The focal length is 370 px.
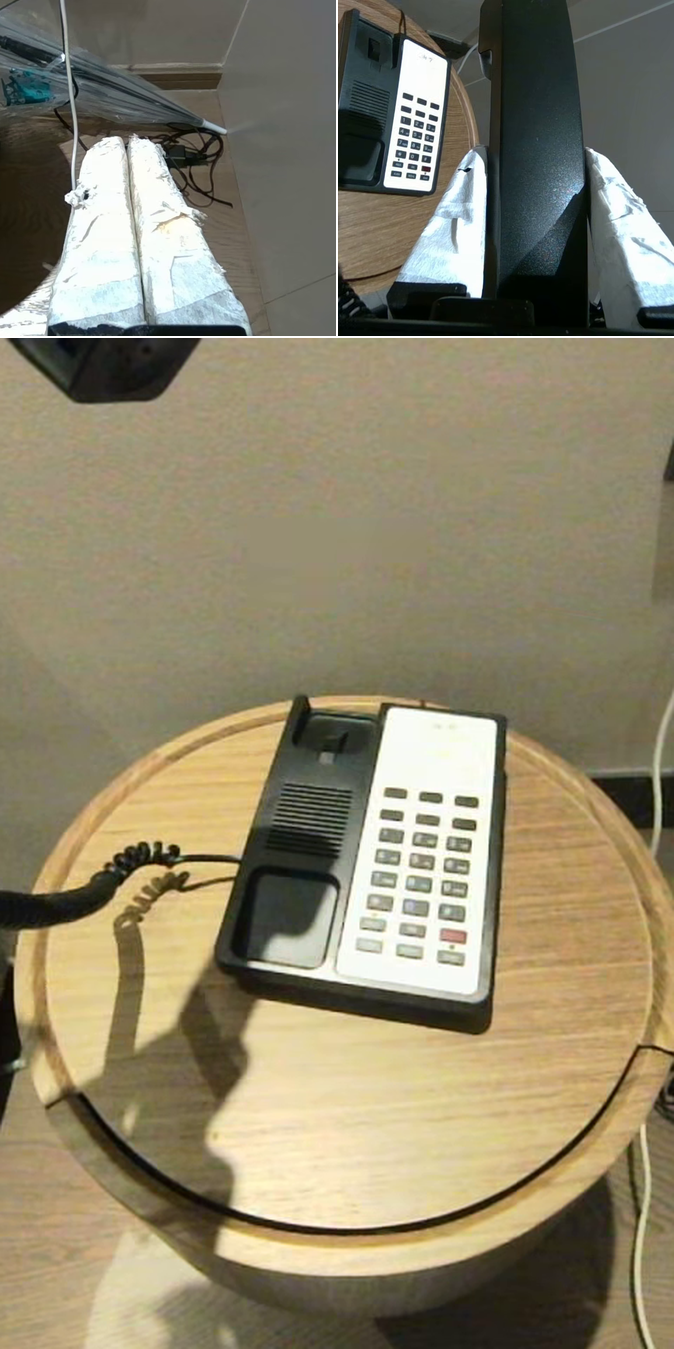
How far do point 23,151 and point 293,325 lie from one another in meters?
0.612

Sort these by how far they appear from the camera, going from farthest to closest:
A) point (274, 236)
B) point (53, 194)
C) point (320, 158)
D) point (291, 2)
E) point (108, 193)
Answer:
1. point (53, 194)
2. point (274, 236)
3. point (291, 2)
4. point (320, 158)
5. point (108, 193)

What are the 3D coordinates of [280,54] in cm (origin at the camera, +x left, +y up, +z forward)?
(-17.2, 17.9, 63.2)

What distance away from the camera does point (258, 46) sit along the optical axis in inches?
28.00

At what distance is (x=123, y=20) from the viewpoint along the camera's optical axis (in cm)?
74.8

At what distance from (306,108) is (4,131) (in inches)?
24.32

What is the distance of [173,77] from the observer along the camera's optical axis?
2.982 feet

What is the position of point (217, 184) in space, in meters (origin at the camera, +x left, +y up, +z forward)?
(-0.100, -0.035, 0.826)

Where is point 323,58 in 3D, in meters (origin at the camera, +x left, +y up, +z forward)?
(-0.194, 0.141, 0.525)

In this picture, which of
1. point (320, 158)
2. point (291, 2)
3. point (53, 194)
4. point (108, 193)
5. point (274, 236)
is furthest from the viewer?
point (53, 194)

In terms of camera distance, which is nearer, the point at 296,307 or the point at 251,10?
the point at 296,307

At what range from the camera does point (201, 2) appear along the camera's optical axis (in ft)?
2.419

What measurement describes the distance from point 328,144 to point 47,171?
53.2 cm

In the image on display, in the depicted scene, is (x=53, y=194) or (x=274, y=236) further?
(x=53, y=194)

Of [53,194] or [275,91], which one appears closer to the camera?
[275,91]

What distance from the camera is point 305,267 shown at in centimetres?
57.7

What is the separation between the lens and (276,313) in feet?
2.218

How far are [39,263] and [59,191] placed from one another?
0.159 meters

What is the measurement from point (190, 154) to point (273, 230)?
0.838 ft

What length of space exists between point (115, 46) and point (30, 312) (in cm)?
57.4

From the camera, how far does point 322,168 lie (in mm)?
534

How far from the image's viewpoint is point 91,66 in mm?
760

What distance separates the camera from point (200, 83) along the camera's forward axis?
933 millimetres
